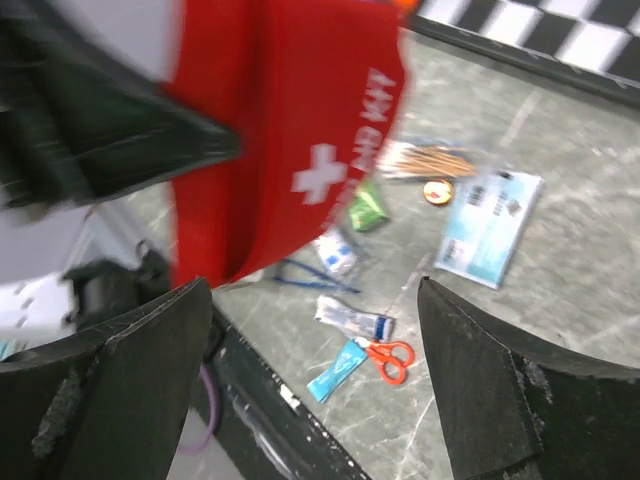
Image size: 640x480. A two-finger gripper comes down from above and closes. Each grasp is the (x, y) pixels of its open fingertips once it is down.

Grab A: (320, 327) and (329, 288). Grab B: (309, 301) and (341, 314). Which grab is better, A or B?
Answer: A

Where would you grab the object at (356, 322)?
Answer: [[343, 352], [367, 289]]

